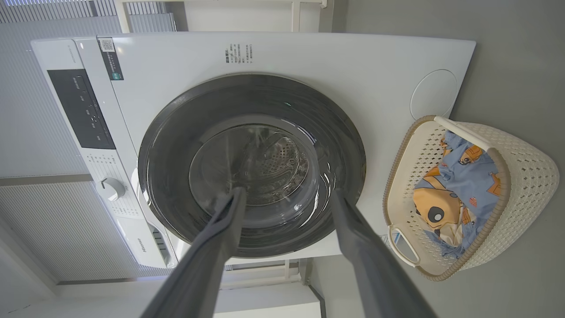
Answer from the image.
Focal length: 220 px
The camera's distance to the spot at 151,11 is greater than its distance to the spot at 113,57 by 22.7 inches.
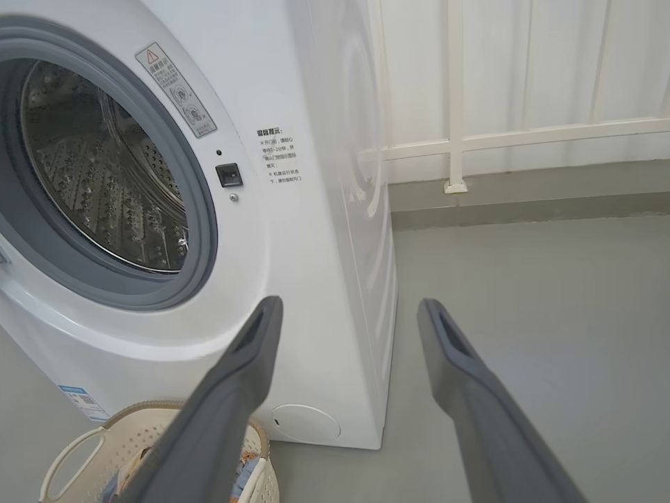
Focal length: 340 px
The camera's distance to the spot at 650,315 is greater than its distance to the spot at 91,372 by 3.5 inches.
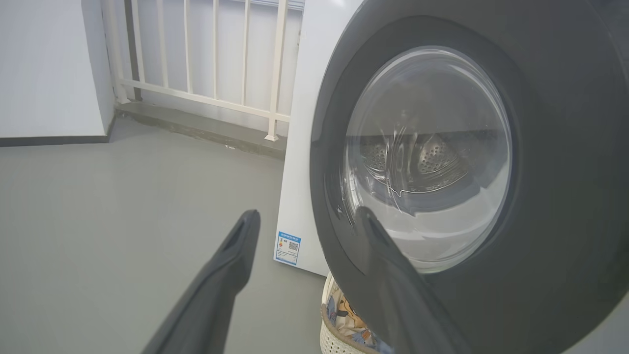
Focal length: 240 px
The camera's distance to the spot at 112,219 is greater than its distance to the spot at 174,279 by 5.9 inches.
